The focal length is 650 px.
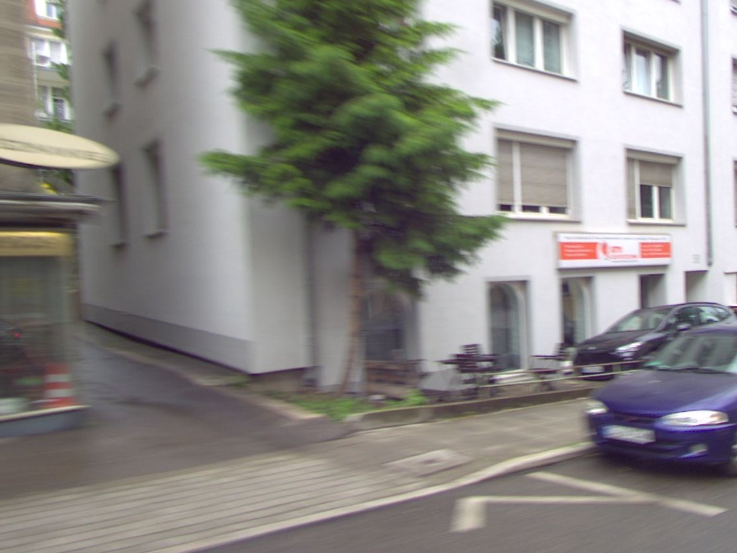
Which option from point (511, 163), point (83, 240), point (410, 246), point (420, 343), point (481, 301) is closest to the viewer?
point (410, 246)

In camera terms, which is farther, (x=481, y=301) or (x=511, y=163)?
(x=511, y=163)

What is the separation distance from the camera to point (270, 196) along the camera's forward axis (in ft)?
31.9

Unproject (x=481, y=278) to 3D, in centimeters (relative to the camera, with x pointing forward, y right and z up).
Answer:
(1326, 235, -3)

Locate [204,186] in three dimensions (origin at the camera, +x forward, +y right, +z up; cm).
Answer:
(1199, -288, 152)

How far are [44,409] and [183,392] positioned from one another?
244 centimetres

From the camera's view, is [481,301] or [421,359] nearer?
[421,359]

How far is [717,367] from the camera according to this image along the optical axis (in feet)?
20.5

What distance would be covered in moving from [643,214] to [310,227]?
10141 mm

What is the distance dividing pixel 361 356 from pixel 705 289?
1215cm

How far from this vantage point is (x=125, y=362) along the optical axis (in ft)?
43.5

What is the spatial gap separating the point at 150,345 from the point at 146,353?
1.28 meters

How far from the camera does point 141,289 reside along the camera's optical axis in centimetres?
1556

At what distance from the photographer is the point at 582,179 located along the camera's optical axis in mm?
15069

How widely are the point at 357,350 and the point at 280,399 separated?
7.23 ft

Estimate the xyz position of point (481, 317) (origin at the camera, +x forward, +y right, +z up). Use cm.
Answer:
(1323, 234, -81)

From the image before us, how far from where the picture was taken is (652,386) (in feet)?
20.2

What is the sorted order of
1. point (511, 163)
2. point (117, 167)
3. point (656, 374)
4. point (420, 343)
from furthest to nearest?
point (117, 167) > point (511, 163) > point (420, 343) > point (656, 374)

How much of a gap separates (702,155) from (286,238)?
1327 centimetres

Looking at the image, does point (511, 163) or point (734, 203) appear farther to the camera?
point (734, 203)

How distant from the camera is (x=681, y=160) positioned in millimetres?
17629

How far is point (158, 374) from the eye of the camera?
1159cm

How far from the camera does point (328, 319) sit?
11346 millimetres
